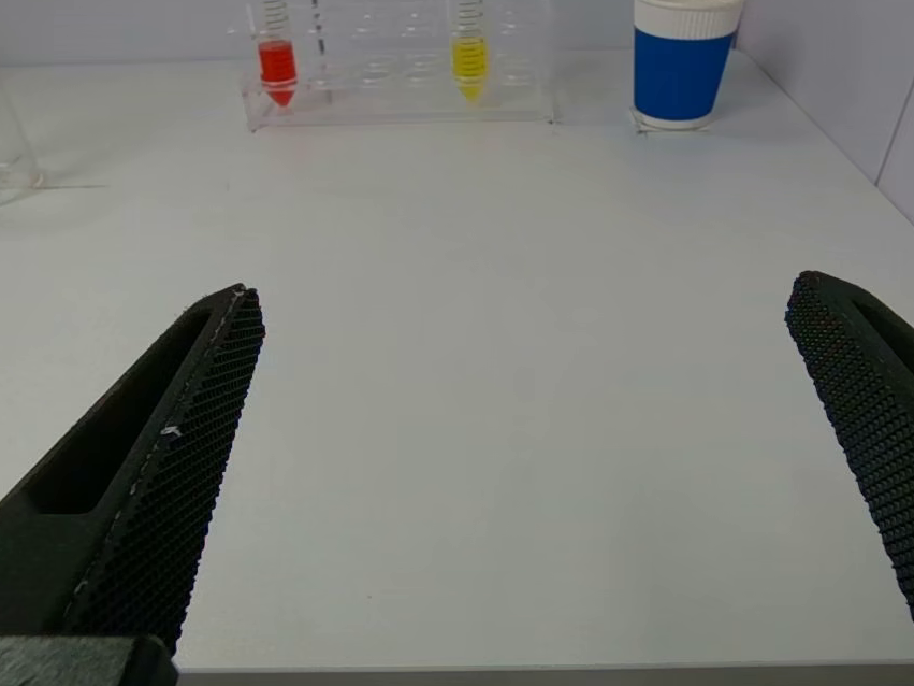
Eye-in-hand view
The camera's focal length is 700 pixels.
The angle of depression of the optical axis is 40 degrees.
